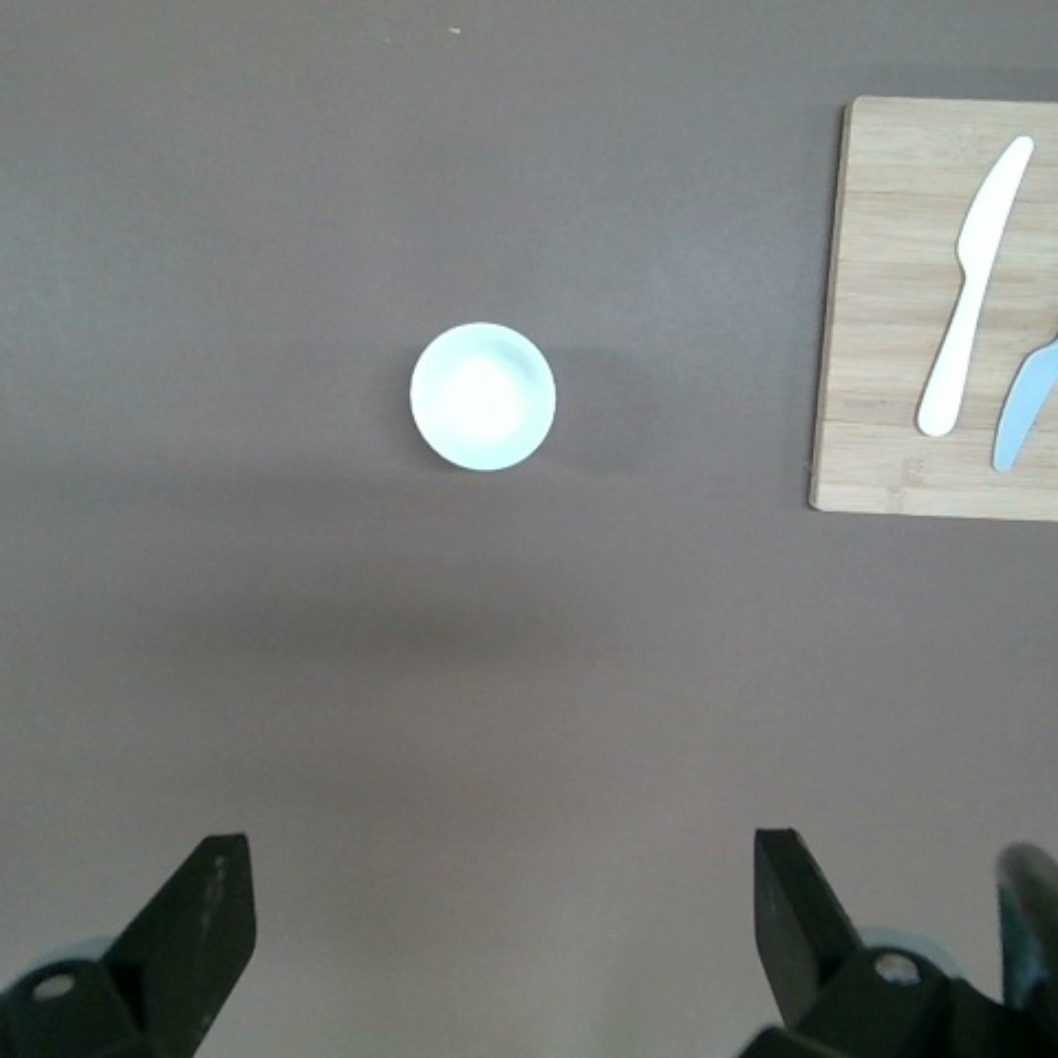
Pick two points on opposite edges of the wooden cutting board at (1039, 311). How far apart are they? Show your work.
Real span ≈ 23.8 cm
Edge pixels: (1033, 520), (1046, 104)
Span in the image = √((1046 − 1033)² + (520 − 104)²) = 416 px
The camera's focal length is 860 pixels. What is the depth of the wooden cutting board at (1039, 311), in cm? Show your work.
Distance = focal length × real span / span in the image = 860 × 23.8 / 416 = 49.2 cm
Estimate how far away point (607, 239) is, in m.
0.51
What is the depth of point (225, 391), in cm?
52.6
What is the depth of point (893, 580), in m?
0.54
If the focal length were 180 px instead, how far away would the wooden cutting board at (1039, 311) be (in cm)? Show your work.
Distance = focal length × real span / span in the image = 180 × 23.8 / 416 = 10.3 cm
